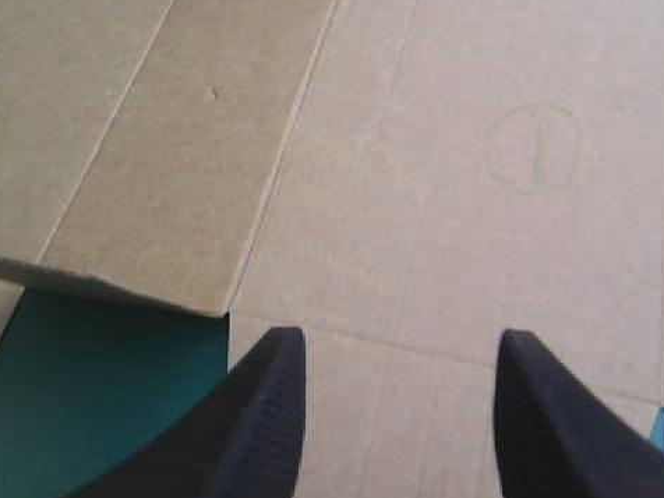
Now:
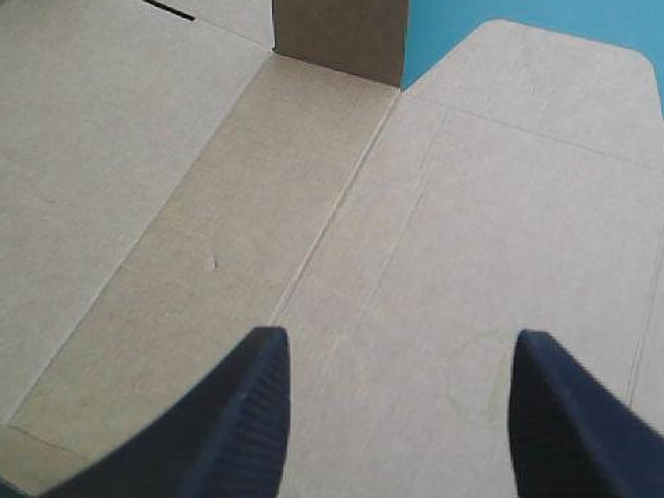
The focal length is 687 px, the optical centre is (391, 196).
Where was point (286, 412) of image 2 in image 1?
on the gripper
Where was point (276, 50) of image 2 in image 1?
out of view
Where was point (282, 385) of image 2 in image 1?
on the gripper
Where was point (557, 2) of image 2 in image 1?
out of view
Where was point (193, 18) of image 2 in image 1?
out of view
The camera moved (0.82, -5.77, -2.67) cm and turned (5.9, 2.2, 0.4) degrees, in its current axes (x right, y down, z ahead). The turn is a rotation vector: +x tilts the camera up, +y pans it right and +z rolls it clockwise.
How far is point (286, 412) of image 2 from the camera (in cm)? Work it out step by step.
In image 1: it moves with the camera, so can't triangulate
Depth by eye ≈ 11.7 cm
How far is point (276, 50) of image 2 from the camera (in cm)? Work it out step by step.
In image 1: out of view, so can't triangulate
Depth by eye ≈ 49.9 cm
